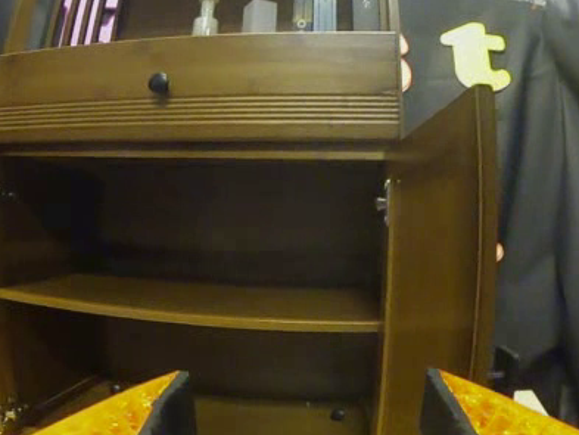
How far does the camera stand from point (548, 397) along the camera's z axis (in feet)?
3.614

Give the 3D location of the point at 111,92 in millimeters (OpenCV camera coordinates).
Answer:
(-228, -175, 548)

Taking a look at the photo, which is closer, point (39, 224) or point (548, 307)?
point (39, 224)

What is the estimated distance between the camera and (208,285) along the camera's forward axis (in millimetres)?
754

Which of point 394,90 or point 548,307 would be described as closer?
point 394,90

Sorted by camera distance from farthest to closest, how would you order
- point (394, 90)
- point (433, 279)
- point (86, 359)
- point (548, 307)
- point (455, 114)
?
point (548, 307) → point (86, 359) → point (394, 90) → point (433, 279) → point (455, 114)

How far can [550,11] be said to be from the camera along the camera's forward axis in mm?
1218

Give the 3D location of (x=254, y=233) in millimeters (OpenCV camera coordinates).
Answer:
(-67, 36, 894)

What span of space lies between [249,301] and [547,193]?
1006 millimetres

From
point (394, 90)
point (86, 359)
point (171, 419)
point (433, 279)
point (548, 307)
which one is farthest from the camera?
point (548, 307)

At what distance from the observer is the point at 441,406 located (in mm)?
127

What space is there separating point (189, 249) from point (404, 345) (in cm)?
57.4

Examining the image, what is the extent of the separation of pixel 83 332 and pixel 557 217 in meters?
1.251

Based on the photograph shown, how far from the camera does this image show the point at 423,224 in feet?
1.186

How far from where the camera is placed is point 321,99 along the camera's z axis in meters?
0.525

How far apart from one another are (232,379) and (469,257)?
0.778 m

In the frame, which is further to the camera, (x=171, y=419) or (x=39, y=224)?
(x=39, y=224)

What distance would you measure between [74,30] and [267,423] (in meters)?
0.919

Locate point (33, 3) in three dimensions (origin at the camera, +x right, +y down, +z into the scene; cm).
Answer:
(-42.3, -37.9, 60.9)

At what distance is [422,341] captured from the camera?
0.352m

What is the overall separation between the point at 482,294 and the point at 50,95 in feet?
1.893

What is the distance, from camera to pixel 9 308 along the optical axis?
617 millimetres

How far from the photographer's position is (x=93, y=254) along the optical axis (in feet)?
2.906
